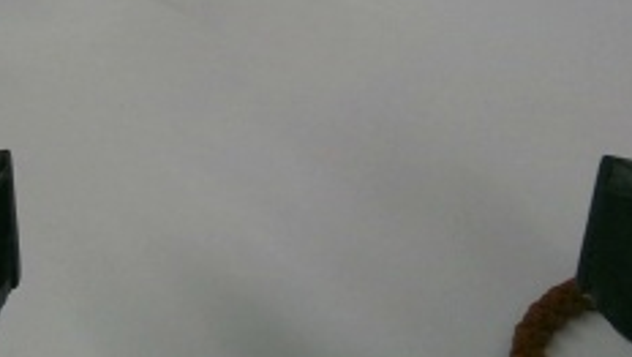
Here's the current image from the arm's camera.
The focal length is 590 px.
whats closer to the camera the spot at x=249, y=44 or the spot at x=200, y=314
=> the spot at x=200, y=314
How far does the spot at x=469, y=107 lie from the point of view of this shot?
=> 199 mm
Which sits in front relative to the camera, the spot at x=145, y=262 or the spot at x=232, y=50?
=> the spot at x=145, y=262
